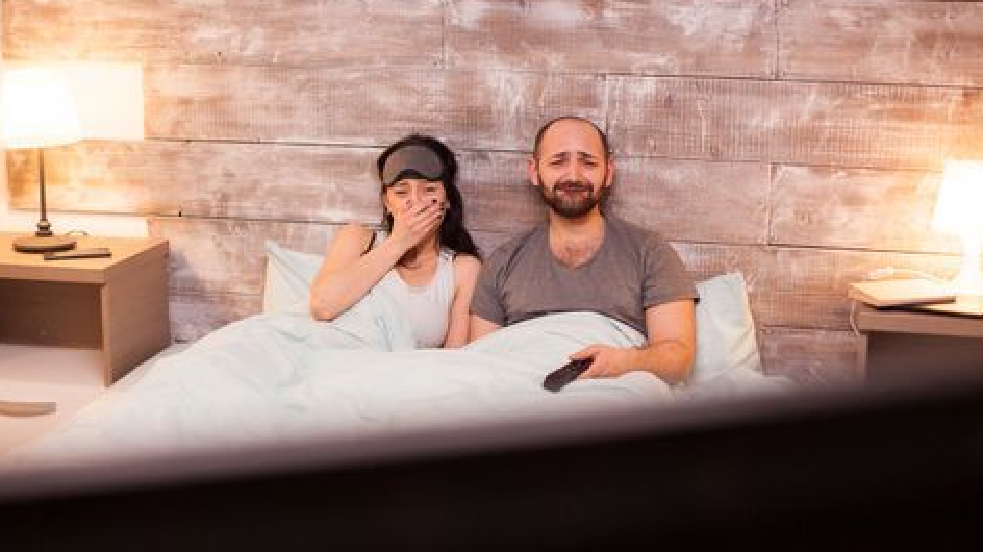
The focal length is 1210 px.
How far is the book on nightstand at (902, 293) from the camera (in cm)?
273.0
